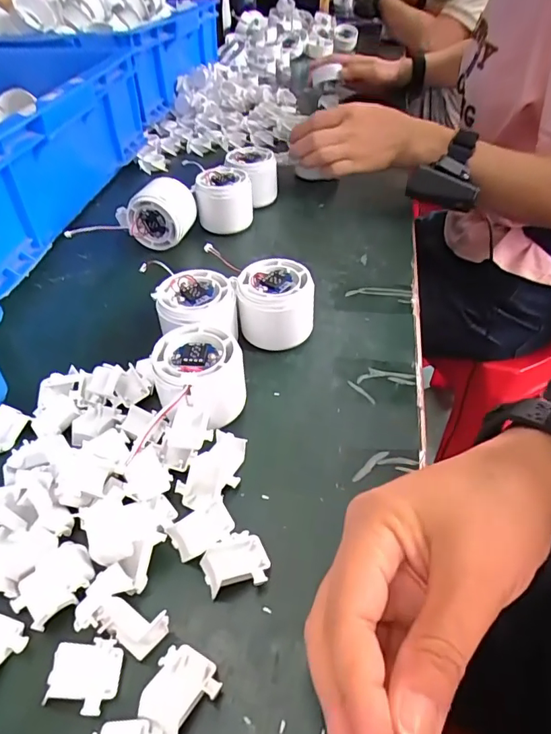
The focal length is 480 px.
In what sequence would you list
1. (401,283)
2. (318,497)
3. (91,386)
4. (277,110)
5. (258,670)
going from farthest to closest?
(277,110)
(401,283)
(91,386)
(318,497)
(258,670)

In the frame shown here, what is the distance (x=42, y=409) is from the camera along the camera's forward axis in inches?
12.91

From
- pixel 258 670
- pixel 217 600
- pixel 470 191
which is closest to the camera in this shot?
pixel 258 670

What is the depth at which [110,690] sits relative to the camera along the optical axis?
8.46 inches

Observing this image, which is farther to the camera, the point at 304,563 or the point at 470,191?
the point at 470,191

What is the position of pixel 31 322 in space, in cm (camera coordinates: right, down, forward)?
(-22.7, -4.2, 44.5)

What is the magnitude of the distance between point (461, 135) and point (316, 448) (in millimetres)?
418

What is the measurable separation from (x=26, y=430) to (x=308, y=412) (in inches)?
7.50

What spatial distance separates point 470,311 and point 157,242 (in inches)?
18.51

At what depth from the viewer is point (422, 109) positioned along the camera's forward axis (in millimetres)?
1551

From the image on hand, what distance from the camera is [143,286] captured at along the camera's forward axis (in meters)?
0.406

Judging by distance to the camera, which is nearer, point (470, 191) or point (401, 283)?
point (401, 283)

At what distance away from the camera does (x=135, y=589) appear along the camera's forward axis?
0.245 m

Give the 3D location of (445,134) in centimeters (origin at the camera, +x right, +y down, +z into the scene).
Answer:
(18.6, -25.4, 52.3)

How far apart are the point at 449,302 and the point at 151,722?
0.637 metres

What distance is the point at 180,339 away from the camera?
0.317 metres

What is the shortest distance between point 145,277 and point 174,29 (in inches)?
21.07

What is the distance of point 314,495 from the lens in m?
0.286

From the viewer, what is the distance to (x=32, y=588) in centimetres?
24.4

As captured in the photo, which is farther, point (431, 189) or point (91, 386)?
point (431, 189)

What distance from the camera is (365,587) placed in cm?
17.7

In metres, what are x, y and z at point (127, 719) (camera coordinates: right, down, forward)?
(-0.064, 0.152, 0.207)

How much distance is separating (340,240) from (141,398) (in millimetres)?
275
